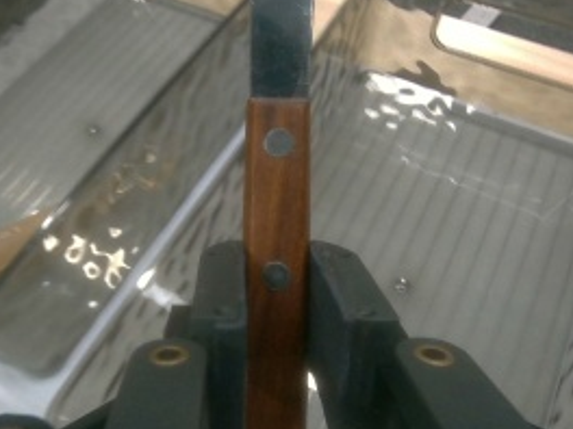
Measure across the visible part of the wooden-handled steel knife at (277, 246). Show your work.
True span ≈ 1.2 cm
Endpoints: (243, 246), (306, 247)
Apparent span = √((306 − 243)² + (247 − 246)²) = 63 px
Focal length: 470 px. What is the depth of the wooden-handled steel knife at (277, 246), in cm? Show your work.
Depth = focal length × true span ÷ apparent span = 470 × 1.2 ÷ 63 = 9.0 cm
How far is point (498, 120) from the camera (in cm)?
26.9
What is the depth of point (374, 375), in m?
0.070
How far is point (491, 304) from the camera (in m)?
0.219
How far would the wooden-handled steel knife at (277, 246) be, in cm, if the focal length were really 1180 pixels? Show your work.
Depth = focal length × true span ÷ apparent span = 1180 × 1.2 ÷ 63 = 22.5 cm
